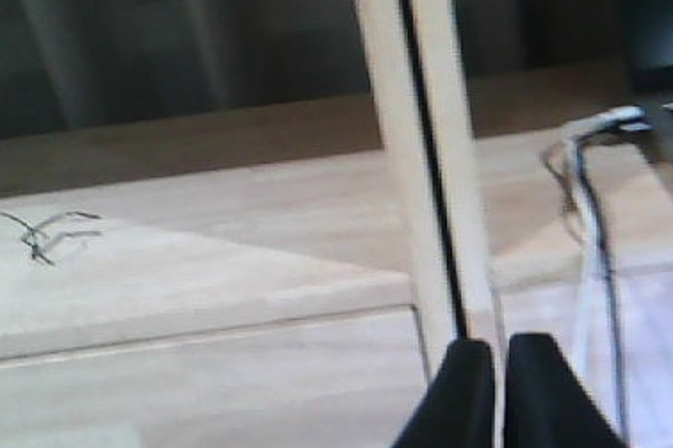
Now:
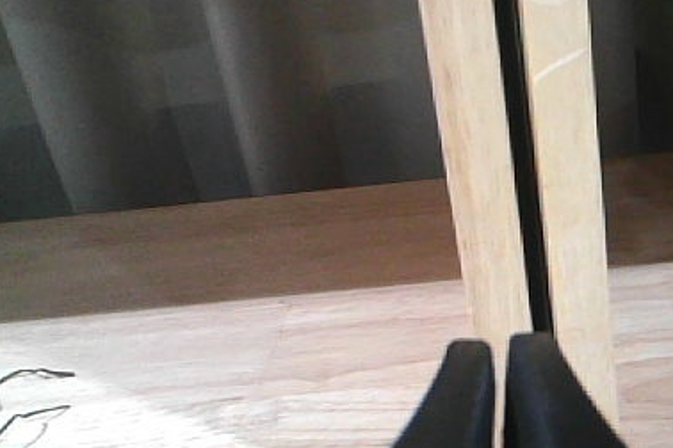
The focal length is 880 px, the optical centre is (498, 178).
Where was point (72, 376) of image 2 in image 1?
[98, 217]
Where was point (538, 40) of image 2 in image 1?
out of view
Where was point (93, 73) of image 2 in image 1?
[84, 20]
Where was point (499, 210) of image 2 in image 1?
[393, 37]
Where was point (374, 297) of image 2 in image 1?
[320, 163]
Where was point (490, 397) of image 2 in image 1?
on the gripper
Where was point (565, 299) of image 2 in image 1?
[437, 97]
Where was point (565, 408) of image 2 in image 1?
on the gripper
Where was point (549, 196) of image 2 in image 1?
[423, 29]
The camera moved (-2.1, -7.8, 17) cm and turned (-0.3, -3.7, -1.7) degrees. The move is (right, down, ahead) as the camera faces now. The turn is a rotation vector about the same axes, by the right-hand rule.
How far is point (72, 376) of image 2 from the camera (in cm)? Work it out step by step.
Same point in image 1: (98, 217)
Lens distortion: small
Without the rotation = (98, 217) rotated by (0.3, 3.7, 1.7) degrees = (164, 201)
Parallax in y = 201 - 376 = -175 px
Pixels from centre = 201 - 178 = 23 px
Depth = (focal length * move down - pixels from centre * move ahead) / parallax = (880 * (-7.8) - 23 * 17) / (-175) = (-6864 - 391) / (-175) = -7255 / (-175) = 41.5 cm
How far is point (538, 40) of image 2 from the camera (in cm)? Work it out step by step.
Same point in image 1: out of view, so can't triangulate
Depth by eye ≈ 22.6 cm
